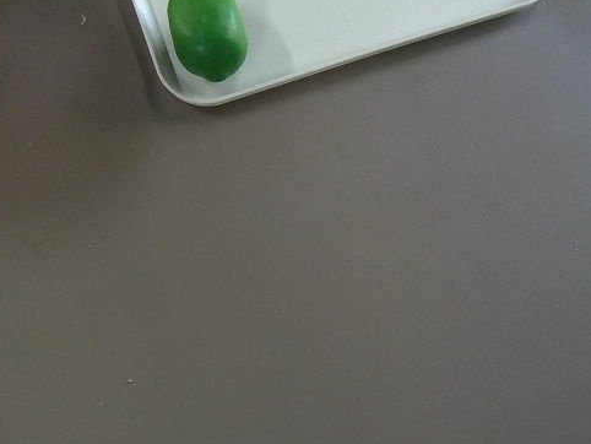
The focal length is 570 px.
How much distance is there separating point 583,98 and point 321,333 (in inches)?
10.17

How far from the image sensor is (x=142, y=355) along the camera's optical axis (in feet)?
1.21

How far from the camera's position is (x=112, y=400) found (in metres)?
0.36

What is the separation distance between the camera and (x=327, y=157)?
1.308 ft

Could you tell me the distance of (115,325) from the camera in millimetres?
372

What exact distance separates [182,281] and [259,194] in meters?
0.08

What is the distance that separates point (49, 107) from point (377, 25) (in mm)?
235

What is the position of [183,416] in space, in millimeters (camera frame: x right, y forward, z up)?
(-71, 362, -123)

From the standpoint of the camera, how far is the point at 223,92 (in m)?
0.40

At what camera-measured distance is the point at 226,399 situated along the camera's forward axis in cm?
36.5

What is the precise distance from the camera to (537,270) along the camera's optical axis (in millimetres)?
386

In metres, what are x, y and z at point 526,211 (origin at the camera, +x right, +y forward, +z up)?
(0.163, 0.395, 0.007)

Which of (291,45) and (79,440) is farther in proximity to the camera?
(291,45)

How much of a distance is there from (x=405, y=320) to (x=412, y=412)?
5.9 cm

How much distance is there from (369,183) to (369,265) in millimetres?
58

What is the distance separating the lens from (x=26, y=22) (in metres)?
0.41

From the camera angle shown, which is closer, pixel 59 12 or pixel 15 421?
pixel 15 421

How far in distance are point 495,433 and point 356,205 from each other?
176 mm

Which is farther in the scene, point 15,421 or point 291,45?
point 291,45

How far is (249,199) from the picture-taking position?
391 mm

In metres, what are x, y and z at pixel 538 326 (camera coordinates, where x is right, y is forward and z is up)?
(0.165, 0.378, -0.071)
